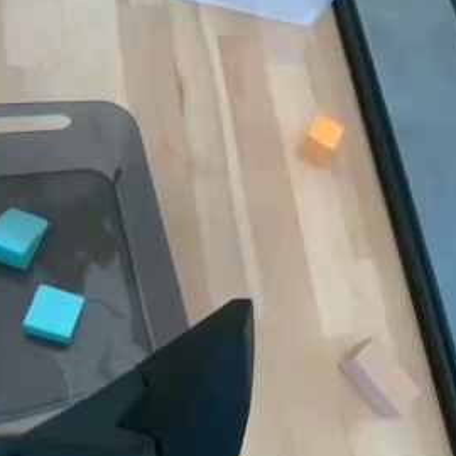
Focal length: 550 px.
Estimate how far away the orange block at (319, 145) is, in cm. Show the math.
Real size ≈ 4.4 cm
Endpoints: (312, 161), (332, 120)
Size in the image = √((332 − 312)² + (161 − 120)²) = 46 px
Depth = focal length × real size / size in the image = 550 × 4.4 / 46 = 52.6 cm
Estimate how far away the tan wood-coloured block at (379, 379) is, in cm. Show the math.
Real size ≈ 6.9 cm
Endpoints: (353, 347), (405, 411)
Size in the image = √((405 − 353)² + (411 − 347)²) = 82 px
Depth = focal length × real size / size in the image = 550 × 6.9 / 82 = 46.3 cm
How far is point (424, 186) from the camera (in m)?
1.769
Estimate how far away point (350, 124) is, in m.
0.577
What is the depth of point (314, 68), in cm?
58.6
